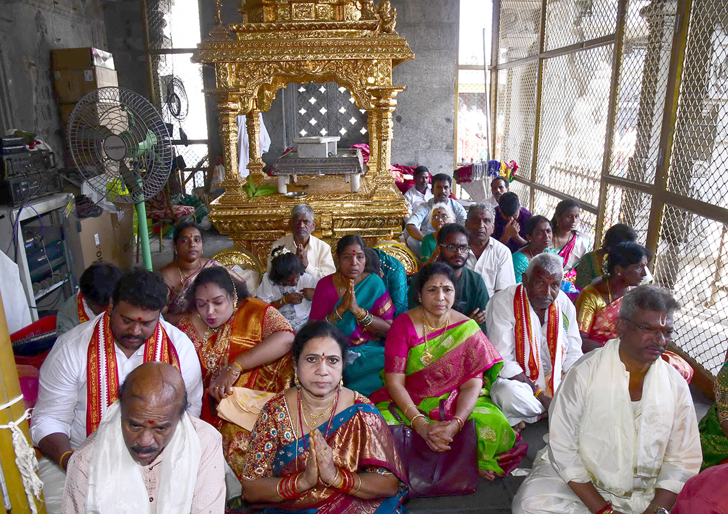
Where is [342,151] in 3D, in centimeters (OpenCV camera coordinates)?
(-36, -174, 848)

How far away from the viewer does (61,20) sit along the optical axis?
7.17 m

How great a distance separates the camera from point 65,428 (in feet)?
6.96

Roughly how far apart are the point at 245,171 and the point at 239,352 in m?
6.77

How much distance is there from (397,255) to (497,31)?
19.9 feet

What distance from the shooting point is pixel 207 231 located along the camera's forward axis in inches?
344

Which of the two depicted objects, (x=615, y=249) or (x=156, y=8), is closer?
(x=615, y=249)

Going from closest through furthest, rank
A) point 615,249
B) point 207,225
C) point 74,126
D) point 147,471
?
point 147,471 → point 615,249 → point 74,126 → point 207,225

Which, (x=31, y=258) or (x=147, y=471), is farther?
(x=31, y=258)

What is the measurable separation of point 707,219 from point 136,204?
175 inches

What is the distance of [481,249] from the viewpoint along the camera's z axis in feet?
13.2

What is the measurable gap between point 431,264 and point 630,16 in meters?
3.52

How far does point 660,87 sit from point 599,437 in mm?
3296

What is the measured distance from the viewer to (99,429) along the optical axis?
62.4 inches

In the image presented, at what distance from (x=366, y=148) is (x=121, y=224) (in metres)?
4.15

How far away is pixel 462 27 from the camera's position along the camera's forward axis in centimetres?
899

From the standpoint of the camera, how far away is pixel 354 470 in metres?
1.99

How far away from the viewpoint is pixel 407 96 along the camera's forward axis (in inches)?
350

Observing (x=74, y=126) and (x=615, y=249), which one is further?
(x=74, y=126)

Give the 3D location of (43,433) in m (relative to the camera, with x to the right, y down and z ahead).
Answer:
(-1.28, 0.70, 2.05)

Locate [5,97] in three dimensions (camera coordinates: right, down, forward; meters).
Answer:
(-4.00, -1.78, 5.74)

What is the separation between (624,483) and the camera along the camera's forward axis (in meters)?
2.03

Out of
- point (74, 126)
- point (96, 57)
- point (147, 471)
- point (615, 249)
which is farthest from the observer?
point (96, 57)
